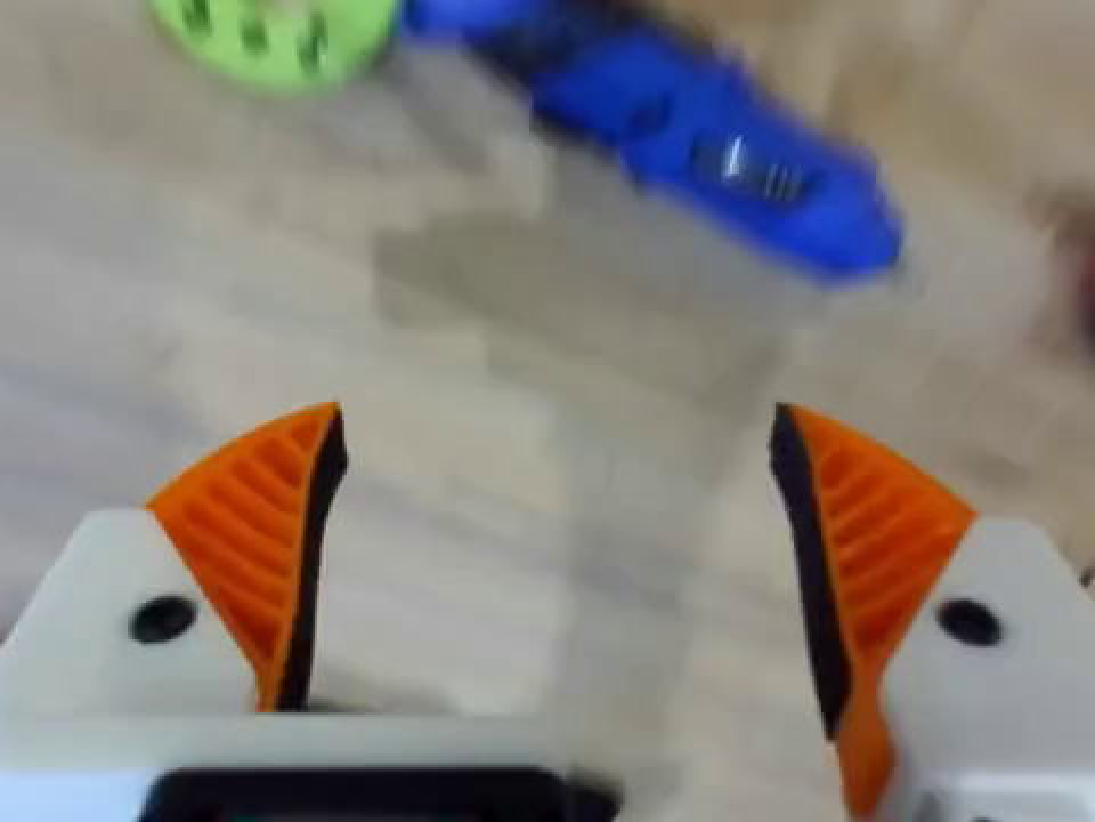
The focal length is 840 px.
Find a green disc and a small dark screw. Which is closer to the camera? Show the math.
Green disc: at (290, 46), depth ≈ 28.5 cm
Small dark screw: at (165, 617), depth ≈ 12.5 cm
Compare the depths: 12.5 < 28.5
Closer: small dark screw
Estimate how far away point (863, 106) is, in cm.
33.1
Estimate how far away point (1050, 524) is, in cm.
43.2
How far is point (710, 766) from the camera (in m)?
0.494
